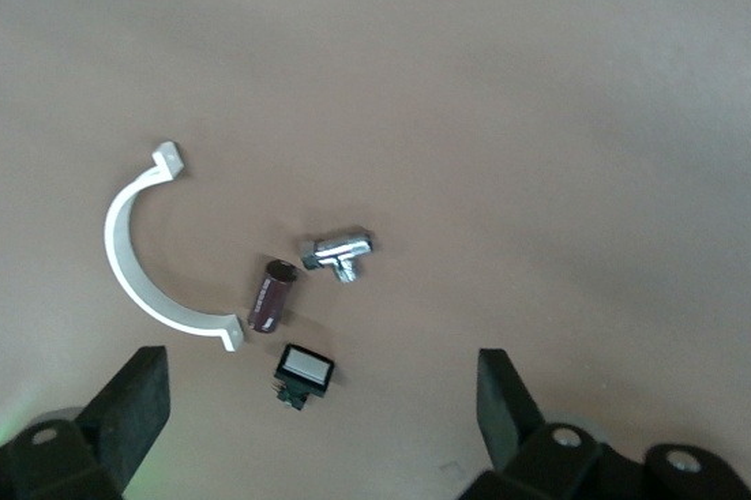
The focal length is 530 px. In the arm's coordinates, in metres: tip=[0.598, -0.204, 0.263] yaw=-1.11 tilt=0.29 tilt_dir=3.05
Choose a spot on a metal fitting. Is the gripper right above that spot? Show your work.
Metal fitting: pixel (334, 251)
Spot straight below the gripper: (394, 146)
Offset right in the picture: about -0.048 m
Offset up in the picture: about -0.086 m
Picture right, in the arm's axes = (cos(yaw), sin(yaw)) = (cos(-1.11), sin(-1.11)) = (0.445, -0.896)
Picture up, in the arm's axes = (-sin(yaw), cos(yaw)) = (0.896, 0.445)
Move = offset right * picture right + offset up * picture up = -0.048 * (0.445, -0.896) + (-0.086) * (0.896, 0.445) = (-0.098, 0.005) m
New position = tip + move = (0.598, -0.204) + (-0.098, 0.005) = (0.500, -0.199) m
Distance to move = sqrt((-0.098)^2 + 0.005^2) = 0.098 m
Lined up (within 0.02 m)? 0.098 >= 0.02, so no
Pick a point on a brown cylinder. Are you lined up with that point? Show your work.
Brown cylinder: pixel (280, 274)
Spot straight below the gripper: (394, 146)
Offset right in the picture: about -0.097 m
Offset up in the picture: about -0.112 m
Picture right, in the arm's axes = (cos(yaw), sin(yaw)) = (cos(-1.11), sin(-1.11)) = (0.445, -0.896)
Picture up, in the arm's axes = (-sin(yaw), cos(yaw)) = (0.896, 0.445)
Move = offset right * picture right + offset up * picture up = -0.097 * (0.445, -0.896) + (-0.112) * (0.896, 0.445) = (-0.144, 0.037) m
New position = tip + move = (0.598, -0.204) + (-0.144, 0.037) = (0.454, -0.167) m
Distance to move = sqrt((-0.144)^2 + 0.037^2) = 0.149 m
Lined up (within 0.02 m)? 0.149 >= 0.02, so no
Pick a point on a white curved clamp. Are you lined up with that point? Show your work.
White curved clamp: pixel (162, 308)
Spot straight below the gripper: (394, 146)
Offset right in the picture: about -0.216 m
Offset up in the picture: about -0.159 m
Picture right, in the arm's axes = (cos(yaw), sin(yaw)) = (cos(-1.11), sin(-1.11)) = (0.445, -0.896)
Picture up, in the arm's axes = (-sin(yaw), cos(yaw)) = (0.896, 0.445)
Move = offset right * picture right + offset up * picture up = -0.216 * (0.445, -0.896) + (-0.159) * (0.896, 0.445) = (-0.239, 0.123) m
New position = tip + move = (0.598, -0.204) + (-0.239, 0.123) = (0.359, -0.081) m
Distance to move = sqrt((-0.239)^2 + 0.123^2) = 0.269 m
Lined up (within 0.02 m)? 0.269 >= 0.02, so no
